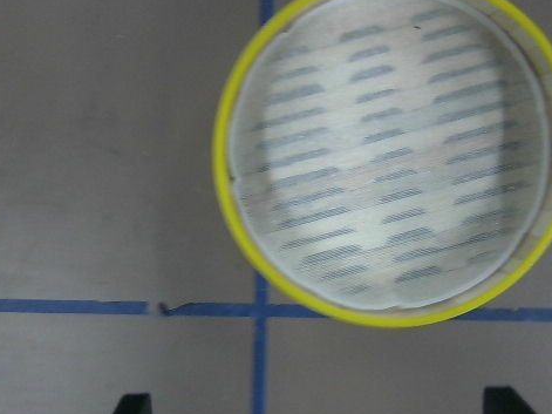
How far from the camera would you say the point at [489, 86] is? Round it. Roughly 15 in from the viewpoint.
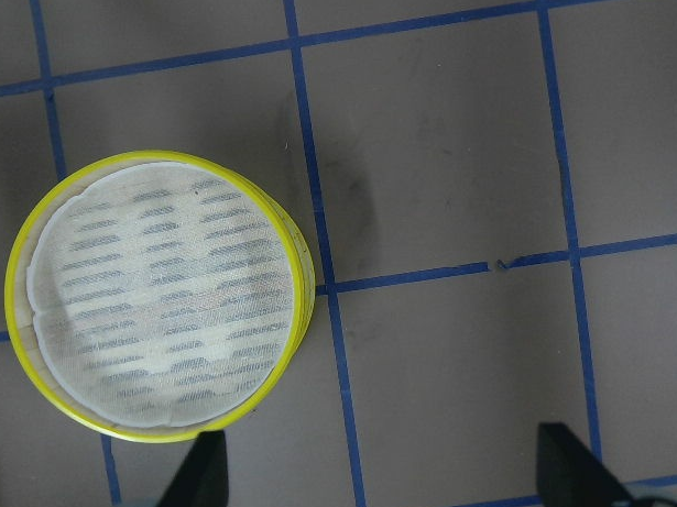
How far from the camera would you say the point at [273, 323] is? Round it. Roughly 16 in from the viewpoint.
